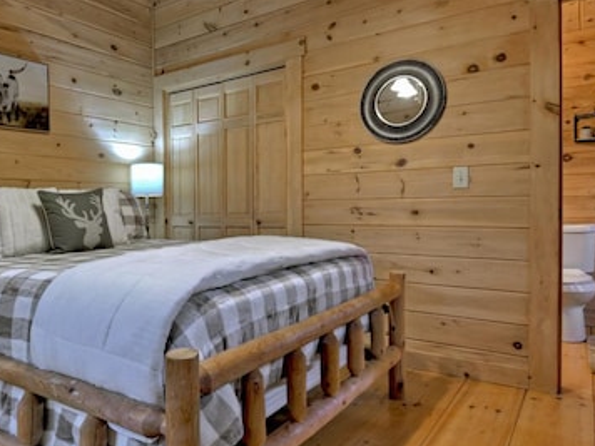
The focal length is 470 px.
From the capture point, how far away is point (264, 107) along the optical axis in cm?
342

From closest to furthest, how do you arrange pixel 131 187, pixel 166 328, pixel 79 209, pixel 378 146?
pixel 166 328 < pixel 79 209 < pixel 378 146 < pixel 131 187

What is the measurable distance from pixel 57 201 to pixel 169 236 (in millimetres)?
1500

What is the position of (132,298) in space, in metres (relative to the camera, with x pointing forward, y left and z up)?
(1.20, 0.45, -0.20)

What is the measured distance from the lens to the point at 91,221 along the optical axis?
2.51 metres

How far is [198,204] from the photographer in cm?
375

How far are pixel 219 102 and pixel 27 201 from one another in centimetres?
171

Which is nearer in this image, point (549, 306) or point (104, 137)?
point (549, 306)

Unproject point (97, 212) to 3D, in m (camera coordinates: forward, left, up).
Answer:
(2.59, 1.17, 0.06)

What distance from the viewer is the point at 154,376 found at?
1123mm

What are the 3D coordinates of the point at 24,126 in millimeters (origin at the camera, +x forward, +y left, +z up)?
(2866, 1829, 650)

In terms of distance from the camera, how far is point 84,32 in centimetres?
329

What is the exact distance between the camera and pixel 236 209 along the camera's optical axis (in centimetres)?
357

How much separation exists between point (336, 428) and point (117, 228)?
1.64 metres

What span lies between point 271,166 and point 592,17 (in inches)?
102

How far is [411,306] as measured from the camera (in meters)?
2.93

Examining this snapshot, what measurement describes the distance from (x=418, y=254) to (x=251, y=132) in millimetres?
1460

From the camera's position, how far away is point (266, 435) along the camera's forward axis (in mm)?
1485

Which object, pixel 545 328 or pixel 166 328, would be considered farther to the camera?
pixel 545 328

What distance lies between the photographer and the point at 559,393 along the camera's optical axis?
2633mm

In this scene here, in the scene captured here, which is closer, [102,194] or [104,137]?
[102,194]

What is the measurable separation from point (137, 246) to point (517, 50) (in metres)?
2.29

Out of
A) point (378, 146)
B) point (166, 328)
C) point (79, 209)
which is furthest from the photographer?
point (378, 146)
